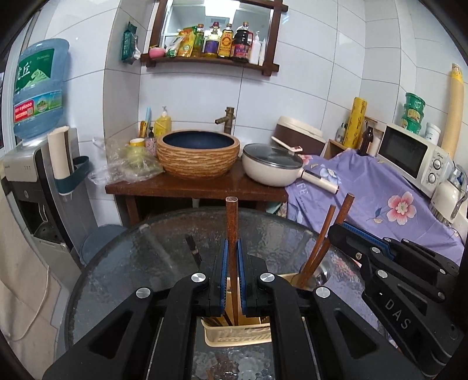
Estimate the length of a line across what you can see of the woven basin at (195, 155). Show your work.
Physical size ≈ 33.9 cm
Edge pixels: (157, 154), (238, 154)
Size in the image = 238 - 157 = 81 px
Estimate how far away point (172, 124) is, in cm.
95.0
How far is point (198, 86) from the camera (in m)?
0.86
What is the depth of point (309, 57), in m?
0.80
